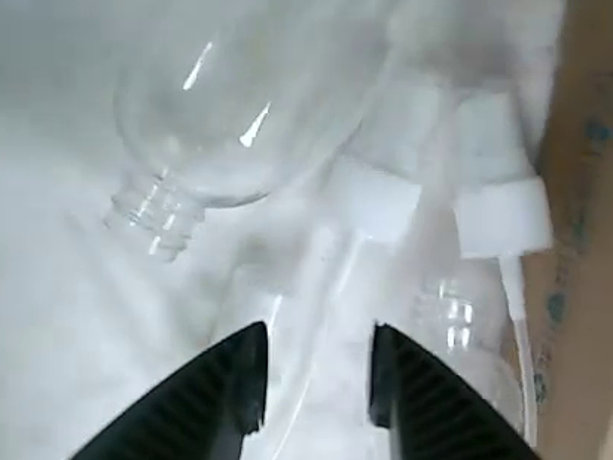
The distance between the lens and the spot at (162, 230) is 17.3 cm.
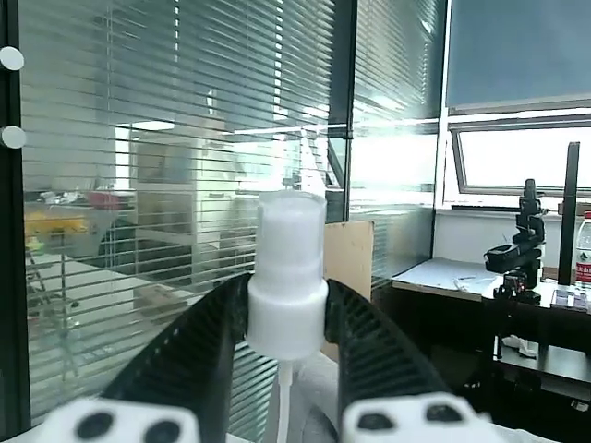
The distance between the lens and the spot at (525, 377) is 101.0 cm.
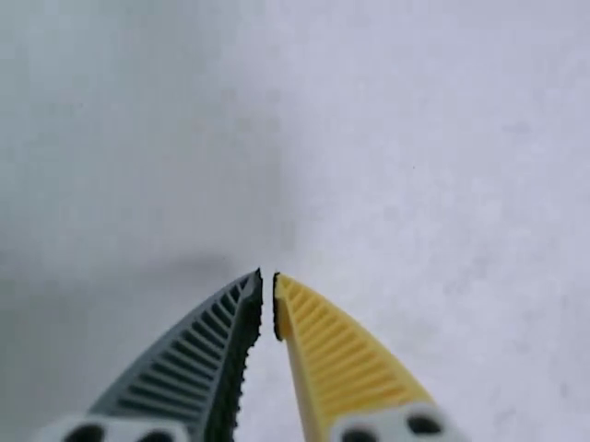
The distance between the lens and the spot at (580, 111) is 17.1 cm.
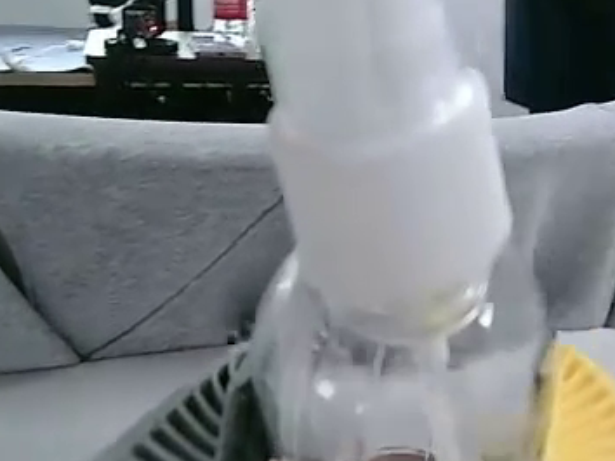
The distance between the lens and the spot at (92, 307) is 44.9 cm.
